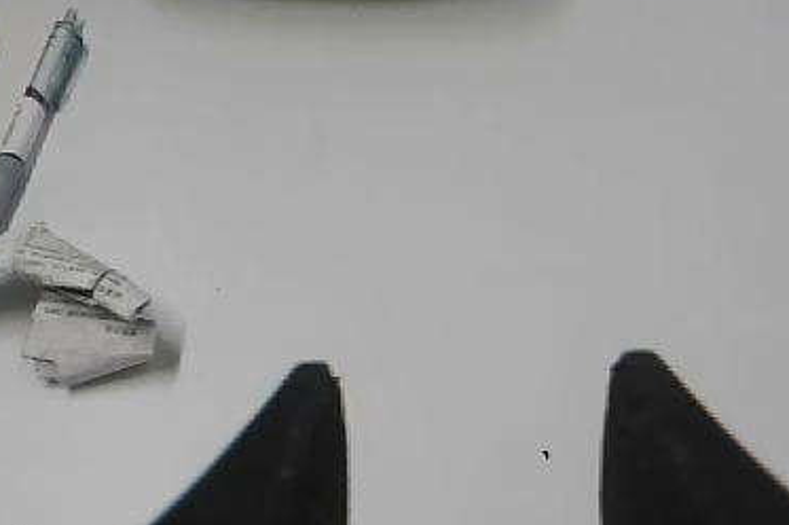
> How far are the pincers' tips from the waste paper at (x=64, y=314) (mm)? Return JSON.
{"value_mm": 292}
